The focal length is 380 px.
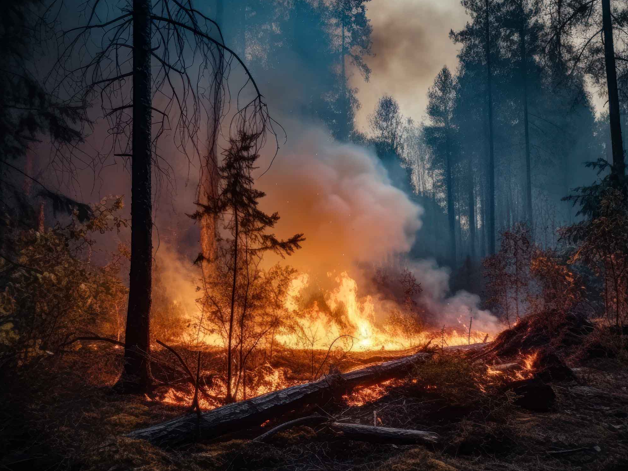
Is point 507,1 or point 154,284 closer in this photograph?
point 154,284

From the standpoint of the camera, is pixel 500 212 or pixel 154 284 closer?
pixel 154 284

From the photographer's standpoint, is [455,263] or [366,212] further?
[455,263]

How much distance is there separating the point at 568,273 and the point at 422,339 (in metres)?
5.74

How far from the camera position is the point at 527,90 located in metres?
27.3

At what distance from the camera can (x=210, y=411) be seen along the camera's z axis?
4631 mm

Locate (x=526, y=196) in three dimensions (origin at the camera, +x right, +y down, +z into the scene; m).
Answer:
(15.62, -2.82, 26.67)

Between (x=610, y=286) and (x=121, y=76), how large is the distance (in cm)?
1365

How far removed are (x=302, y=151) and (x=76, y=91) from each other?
57.9 ft

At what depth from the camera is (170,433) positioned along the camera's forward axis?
4181 millimetres

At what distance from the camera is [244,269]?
7651 mm

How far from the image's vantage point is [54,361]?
4.94 meters

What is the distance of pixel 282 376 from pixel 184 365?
11.3 feet

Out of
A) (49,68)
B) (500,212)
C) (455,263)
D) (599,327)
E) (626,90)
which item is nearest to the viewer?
(599,327)

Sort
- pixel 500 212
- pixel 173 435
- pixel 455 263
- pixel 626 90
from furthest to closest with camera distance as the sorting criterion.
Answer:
pixel 500 212, pixel 455 263, pixel 626 90, pixel 173 435

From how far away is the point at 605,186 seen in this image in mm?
11435

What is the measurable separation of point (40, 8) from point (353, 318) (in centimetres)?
1365

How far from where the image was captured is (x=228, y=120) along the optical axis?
2045 centimetres

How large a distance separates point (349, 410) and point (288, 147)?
1866 centimetres

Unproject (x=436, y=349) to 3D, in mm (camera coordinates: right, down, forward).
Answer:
(2385, 2196, 7187)

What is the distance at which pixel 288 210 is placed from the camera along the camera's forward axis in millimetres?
19898

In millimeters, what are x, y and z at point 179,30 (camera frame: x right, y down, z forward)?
(-1651, -2555, 4898)

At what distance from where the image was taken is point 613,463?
3.51 meters
